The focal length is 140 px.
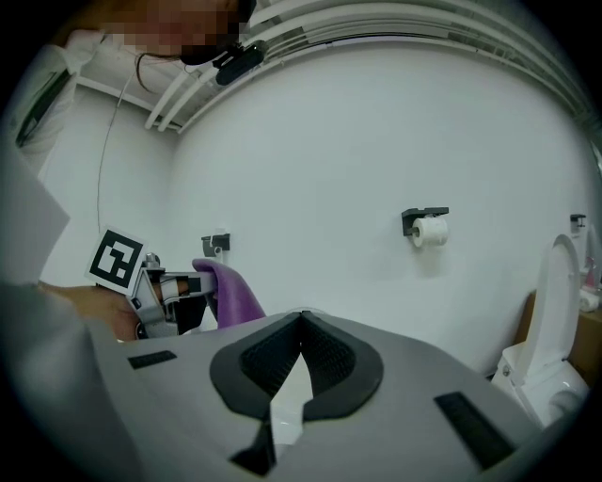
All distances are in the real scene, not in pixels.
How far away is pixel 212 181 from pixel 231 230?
1.515ft

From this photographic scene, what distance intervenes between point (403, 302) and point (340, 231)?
41.9 centimetres

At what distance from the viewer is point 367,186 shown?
556 millimetres

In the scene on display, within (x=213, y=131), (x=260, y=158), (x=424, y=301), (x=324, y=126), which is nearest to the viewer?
(x=424, y=301)

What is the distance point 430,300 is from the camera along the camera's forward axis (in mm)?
460

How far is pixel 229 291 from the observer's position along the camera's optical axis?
0.175m

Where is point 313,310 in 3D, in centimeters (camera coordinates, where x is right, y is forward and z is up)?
(5.3, 64.7, -32.5)

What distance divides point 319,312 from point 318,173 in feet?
2.164

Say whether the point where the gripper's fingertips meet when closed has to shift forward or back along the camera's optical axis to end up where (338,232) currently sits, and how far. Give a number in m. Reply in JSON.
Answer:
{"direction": "forward", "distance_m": 0.499}

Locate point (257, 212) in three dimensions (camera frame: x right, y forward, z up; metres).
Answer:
(-0.252, 0.759, 0.171)

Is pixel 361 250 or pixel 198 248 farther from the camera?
pixel 198 248

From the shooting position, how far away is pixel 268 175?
73.1 cm

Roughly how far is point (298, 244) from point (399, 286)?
19.09 inches

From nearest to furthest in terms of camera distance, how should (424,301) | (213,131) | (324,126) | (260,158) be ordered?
(424,301) → (324,126) → (260,158) → (213,131)

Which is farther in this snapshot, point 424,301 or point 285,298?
point 285,298

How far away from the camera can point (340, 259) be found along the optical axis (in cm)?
60.3

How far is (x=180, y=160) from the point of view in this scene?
3.839 feet

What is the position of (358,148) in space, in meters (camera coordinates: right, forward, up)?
(0.260, 0.561, 0.439)

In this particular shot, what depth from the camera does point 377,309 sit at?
1.784 ft

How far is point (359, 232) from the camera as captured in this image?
1.880 feet

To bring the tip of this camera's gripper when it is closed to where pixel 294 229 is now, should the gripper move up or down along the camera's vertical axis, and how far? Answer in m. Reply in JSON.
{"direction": "up", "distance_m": 0.119}

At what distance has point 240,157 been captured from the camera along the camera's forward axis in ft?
2.667

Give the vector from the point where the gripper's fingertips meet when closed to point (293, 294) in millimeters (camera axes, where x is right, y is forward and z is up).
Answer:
(-41, 580, -203)

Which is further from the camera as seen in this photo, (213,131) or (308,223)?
(213,131)

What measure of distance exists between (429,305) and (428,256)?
8.50 inches

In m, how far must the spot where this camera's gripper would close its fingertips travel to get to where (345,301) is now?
0.567

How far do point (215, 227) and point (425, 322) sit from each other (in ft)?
4.290
